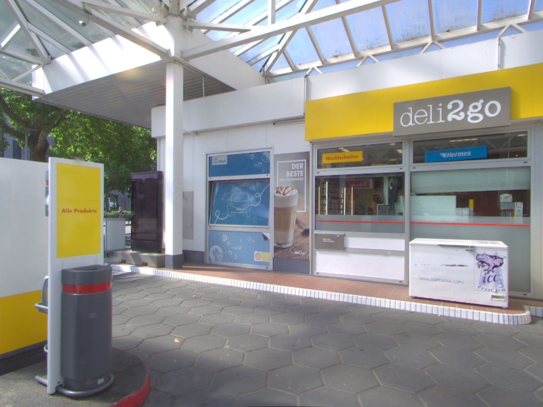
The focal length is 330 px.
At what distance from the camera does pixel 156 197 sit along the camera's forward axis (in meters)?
8.77

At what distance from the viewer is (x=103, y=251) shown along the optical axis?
2847mm

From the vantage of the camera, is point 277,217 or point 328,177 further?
point 277,217

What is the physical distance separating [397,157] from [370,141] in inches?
110

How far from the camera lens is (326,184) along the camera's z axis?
8.42m

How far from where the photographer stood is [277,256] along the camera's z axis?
7.66 meters

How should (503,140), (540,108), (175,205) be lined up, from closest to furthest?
(540,108), (503,140), (175,205)

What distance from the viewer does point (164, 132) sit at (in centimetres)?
942

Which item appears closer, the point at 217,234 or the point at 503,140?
the point at 503,140

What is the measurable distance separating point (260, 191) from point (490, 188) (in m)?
4.74

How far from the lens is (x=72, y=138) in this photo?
2991 centimetres

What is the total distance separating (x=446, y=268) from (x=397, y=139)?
254 centimetres

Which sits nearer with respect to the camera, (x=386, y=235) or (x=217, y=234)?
(x=386, y=235)

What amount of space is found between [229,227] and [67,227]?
5.76m

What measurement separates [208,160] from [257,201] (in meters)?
1.82

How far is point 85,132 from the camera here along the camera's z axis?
25.1 metres

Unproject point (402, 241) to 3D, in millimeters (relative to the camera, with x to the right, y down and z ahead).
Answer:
(2537, 701, 6336)

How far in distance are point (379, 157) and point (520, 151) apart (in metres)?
3.18

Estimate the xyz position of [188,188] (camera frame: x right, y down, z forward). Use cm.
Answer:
(-226, -39, 916)

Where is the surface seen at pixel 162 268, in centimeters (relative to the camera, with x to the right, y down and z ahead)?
(-265, 152, 819)

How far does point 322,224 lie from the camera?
7148 mm

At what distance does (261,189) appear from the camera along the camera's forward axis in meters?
8.07

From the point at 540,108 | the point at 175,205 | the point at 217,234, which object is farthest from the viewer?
the point at 217,234
